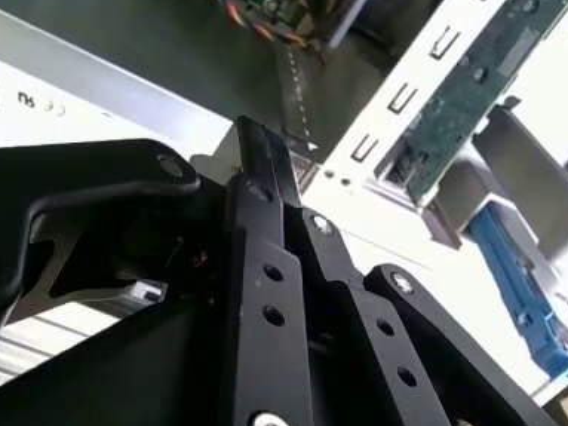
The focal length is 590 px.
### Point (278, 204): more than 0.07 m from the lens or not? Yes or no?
yes

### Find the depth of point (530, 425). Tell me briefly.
0.094 m from the camera.

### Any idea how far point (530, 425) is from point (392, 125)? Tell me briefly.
About 0.126 m apart.

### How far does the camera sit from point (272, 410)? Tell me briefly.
It's 0.067 m away.

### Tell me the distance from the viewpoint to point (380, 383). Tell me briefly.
About 0.081 m.

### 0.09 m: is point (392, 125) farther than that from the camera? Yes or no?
yes

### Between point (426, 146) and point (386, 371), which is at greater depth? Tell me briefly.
Point (426, 146) is deeper.

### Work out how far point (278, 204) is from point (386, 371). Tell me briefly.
The distance is about 0.045 m.

